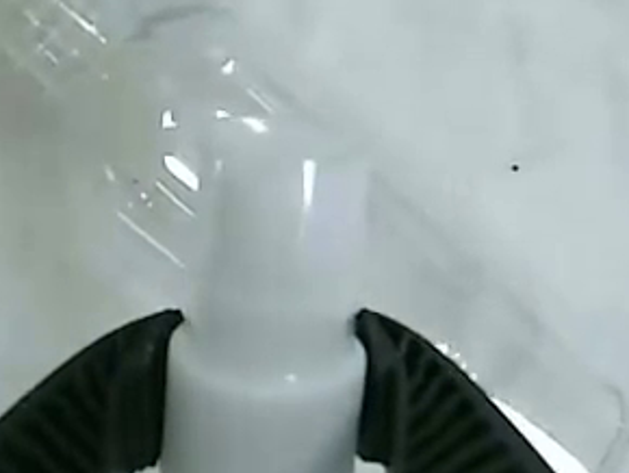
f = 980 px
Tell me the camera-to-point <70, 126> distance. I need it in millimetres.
169
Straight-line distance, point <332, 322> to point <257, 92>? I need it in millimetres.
58
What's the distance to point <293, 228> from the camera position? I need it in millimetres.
123
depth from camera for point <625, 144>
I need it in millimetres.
176
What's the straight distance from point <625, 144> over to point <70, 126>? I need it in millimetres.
98
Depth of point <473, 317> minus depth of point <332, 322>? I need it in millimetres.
54
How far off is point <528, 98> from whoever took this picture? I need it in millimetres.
174
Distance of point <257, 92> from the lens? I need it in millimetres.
170
